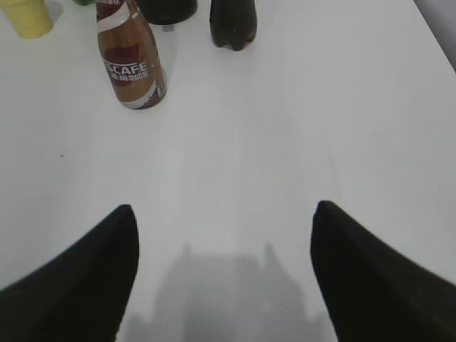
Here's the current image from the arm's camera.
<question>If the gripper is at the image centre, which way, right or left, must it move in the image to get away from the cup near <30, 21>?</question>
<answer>right</answer>
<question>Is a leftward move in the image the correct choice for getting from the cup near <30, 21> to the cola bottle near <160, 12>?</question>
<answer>no</answer>
